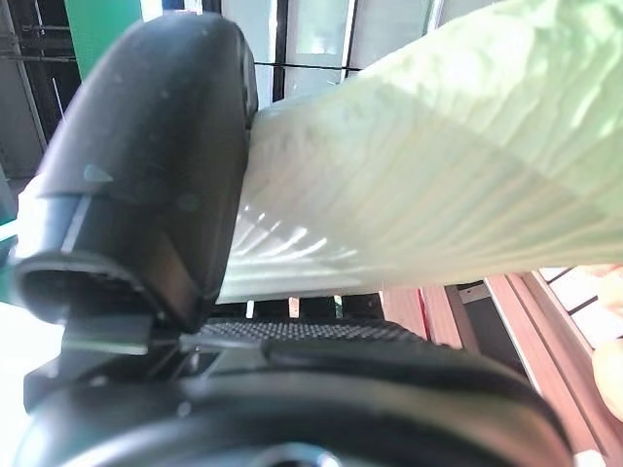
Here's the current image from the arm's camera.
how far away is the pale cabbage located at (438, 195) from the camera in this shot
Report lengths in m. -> 0.081
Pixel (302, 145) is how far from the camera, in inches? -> 3.2
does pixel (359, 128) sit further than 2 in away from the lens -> Yes.
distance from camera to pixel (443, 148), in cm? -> 7.9
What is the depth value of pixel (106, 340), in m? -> 0.050
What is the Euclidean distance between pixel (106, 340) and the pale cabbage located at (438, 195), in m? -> 0.085
